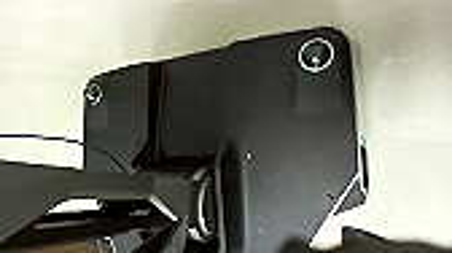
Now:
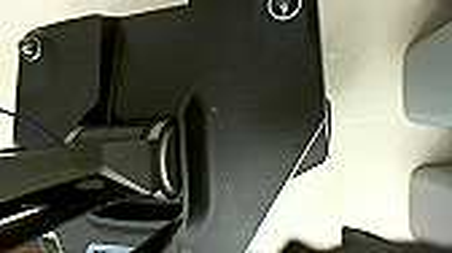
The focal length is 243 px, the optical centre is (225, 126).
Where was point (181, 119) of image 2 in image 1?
[217, 167]
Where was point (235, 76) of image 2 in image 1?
[268, 125]
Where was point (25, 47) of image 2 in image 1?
[88, 94]
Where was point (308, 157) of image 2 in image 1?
[343, 206]
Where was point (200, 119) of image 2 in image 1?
[235, 166]
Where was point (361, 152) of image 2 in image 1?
[412, 183]
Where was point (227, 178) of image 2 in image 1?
[260, 222]
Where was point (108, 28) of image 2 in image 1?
[153, 75]
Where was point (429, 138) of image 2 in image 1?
out of view
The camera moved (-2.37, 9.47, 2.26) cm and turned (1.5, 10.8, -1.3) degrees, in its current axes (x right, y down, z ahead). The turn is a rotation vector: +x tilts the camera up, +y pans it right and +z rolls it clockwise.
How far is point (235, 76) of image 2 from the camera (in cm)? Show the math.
In image 1: (268, 125)
Lens distortion: small
With the camera's turn undone = (268, 125) rotated by (-1.5, -10.8, 1.3) degrees = (222, 132)
Parallax in y = 132 - 76 = 56 px
Pixels from centre = 132 - 126 = 6 px
Depth = (focal length * move down - pixels from centre * move ahead) / parallax = (243 * 9.47 - 6 * 2.26) / 56 = (2301.21 - 13.56) / 56 = 2287.65 / 56 = 40.9 cm
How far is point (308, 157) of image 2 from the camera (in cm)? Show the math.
In image 1: (343, 206)
Lens distortion: small
With the camera's turn undone = (343, 206) rotated by (-1.5, -10.8, 1.3) degrees = (290, 209)
Parallax in y = 209 - 157 = 52 px
Pixels from centre = 209 - 126 = 83 px
Depth = (focal length * move down - pixels from centre * move ahead) / parallax = (243 * 9.47 - 83 * 2.26) / 52 = (2301.21 - 187.58) / 52 = 2113.63 / 52 = 40.6 cm
